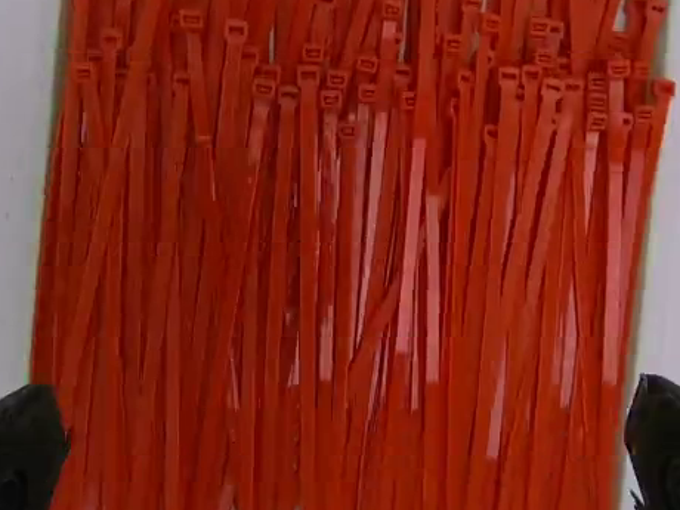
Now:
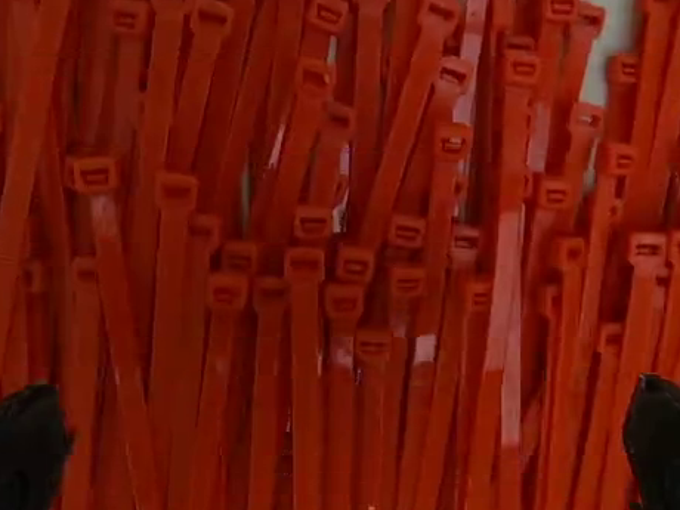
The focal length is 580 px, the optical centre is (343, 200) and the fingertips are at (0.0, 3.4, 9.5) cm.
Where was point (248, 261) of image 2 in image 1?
[275, 74]
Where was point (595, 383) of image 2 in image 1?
[482, 161]
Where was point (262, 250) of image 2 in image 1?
[283, 68]
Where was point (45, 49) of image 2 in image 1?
out of view
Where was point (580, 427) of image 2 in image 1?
[475, 190]
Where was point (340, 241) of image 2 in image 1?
[328, 67]
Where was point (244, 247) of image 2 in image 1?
[273, 67]
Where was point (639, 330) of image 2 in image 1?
[506, 128]
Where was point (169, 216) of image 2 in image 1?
[231, 44]
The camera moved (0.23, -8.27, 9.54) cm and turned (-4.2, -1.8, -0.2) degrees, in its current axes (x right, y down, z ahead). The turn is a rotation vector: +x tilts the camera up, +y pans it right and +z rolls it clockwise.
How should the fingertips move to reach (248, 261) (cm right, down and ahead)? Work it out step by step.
Same point in image 1: (275, 74)
Lens distortion: small
With the camera's turn undone = (275, 74) rotated by (4.2, 1.8, 0.2) degrees = (293, 29)
Disparity in y = 29 − 261 = -232 px
Pixels from centre = 29 − 200 = -171 px
Depth = (focal length × move down − pixels from centre × move ahead) ÷ disparity = (580 × (-8.27) − (-171) × 9.54) ÷ (-232) = (-4796.6 − (-1631.34)) ÷ (-232) = -3165.26 ÷ (-232) = 13.6 cm
Right of the camera = (x − centre x) × depth ÷ focal length = (248 − 343) × 13.6 ÷ 580 = -2.2 cm
Down from the camera = (y − centre y) × depth ÷ focal length = (261 − 200) × 13.6 ÷ 580 = 1.4 cm
From the fingertips = (right, down, depth) − fingertips = (-2.2, 1.4, 13.6) − (0.0, 3.4, 9.5) = (-2.2, -2.0, 4.1) cm
Between the fingers? no
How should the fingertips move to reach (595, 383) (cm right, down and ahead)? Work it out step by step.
Same point in image 1: (482, 161)
Lens distortion: small
With the camera's turn undone = (482, 161) rotated by (4.2, 1.8, 0.2) degrees = (503, 118)
Disparity in y = 118 − 383 = -265 px
Pixels from centre = 118 − 200 = -82 px
Depth = (focal length × move down − pixels from centre × move ahead) ÷ disparity = (580 × (-8.27) − (-82) × 9.54) ÷ (-265) = (-4796.6 − (-782.28)) ÷ (-265) = -4014.32 ÷ (-265) = 15.1 cm
Right of the camera = (x − centre x) × depth ÷ focal length = (595 − 343) × 15.1 ÷ 580 = 6.6 cm
Down from the camera = (y − centre y) × depth ÷ focal length = (383 − 200) × 15.1 ÷ 580 = 4.8 cm
From the fingertips = (right, down, depth) − fingertips = (6.6, 4.8, 15.1) − (0.0, 3.4, 9.5) = (6.6, 1.4, 5.6) cm
Between the fingers? no
